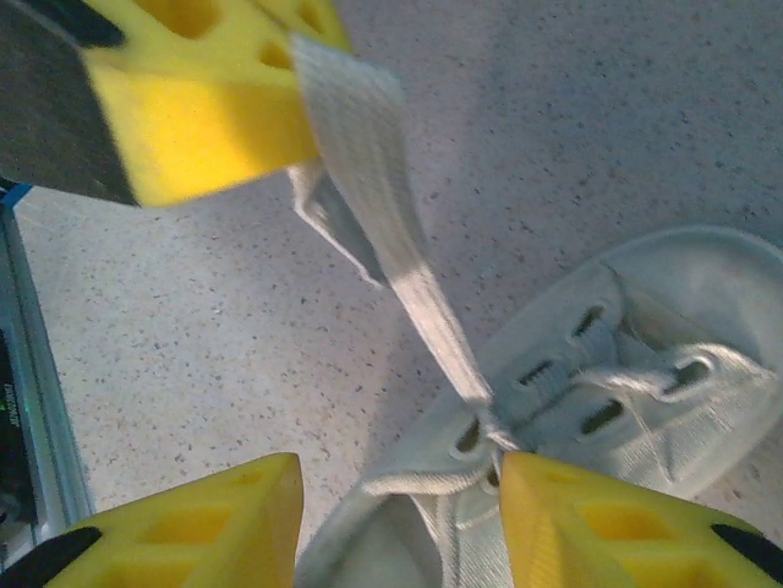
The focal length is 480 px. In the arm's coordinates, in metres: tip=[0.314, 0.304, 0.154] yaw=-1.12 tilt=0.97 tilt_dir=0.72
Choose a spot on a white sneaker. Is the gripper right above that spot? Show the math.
White sneaker: pixel (634, 374)
Where the gripper would land: (474, 496)
Offset right in the image ≈ 0.051 m
Offset up in the image ≈ 0.035 m
Image right, in the arm's axes = (cos(yaw), sin(yaw)) = (cos(-1.12), sin(-1.12)) = (0.436, -0.900)
Image up, in the arm's axes = (-sin(yaw), cos(yaw)) = (0.900, 0.436)
Move = offset right × image right + offset up × image up = 0.051 × (0.436, -0.900) + 0.035 × (0.900, 0.436) = (0.054, -0.031) m
New position = tip + move = (0.314, 0.304) + (0.054, -0.031) = (0.368, 0.273) m
Length of the move = √(0.054² + (-0.031)²) = 0.062 m
Lined up (within 0.02 m)? 0.062 ≥ 0.02, so no
